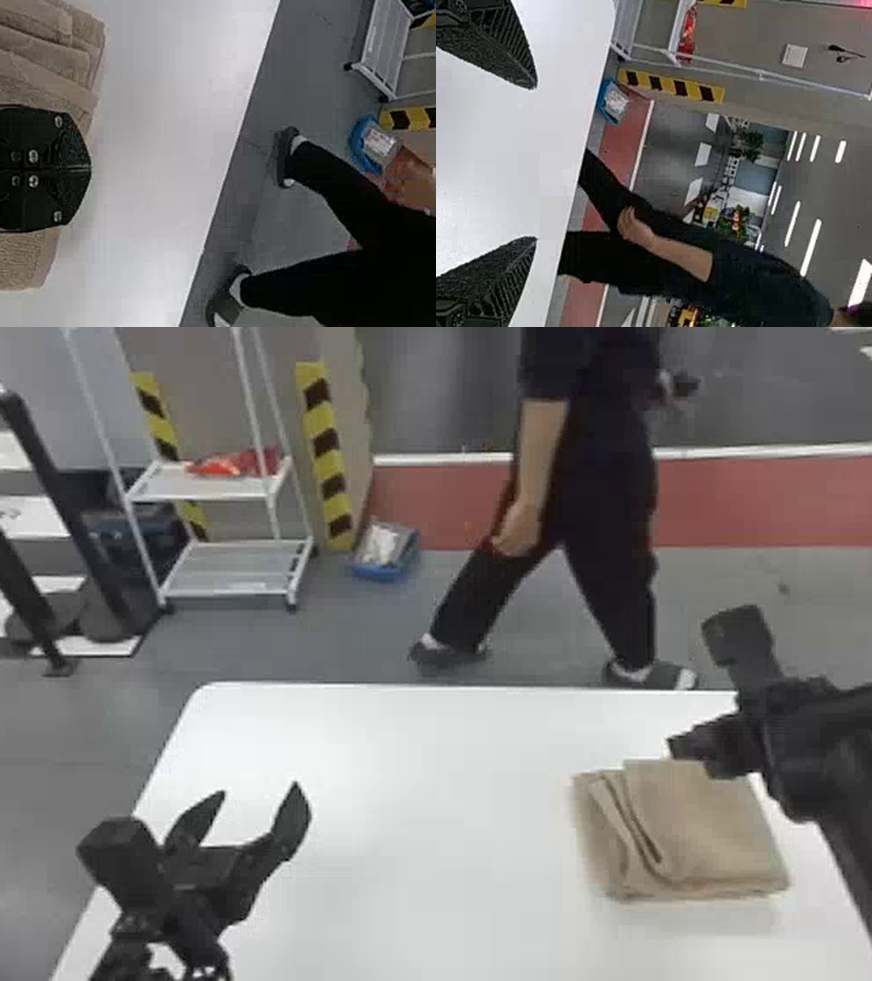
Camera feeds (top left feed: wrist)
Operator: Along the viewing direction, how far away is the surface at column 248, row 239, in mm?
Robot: Approximately 1441 mm.
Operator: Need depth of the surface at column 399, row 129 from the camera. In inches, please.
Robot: Approximately 78.3 in.
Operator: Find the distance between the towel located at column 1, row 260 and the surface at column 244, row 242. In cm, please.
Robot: Approximately 126.7 cm.
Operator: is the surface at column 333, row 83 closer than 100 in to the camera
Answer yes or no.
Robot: Yes.
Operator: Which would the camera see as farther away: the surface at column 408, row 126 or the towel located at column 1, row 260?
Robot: The surface at column 408, row 126.
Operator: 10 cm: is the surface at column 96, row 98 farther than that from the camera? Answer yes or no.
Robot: Yes.
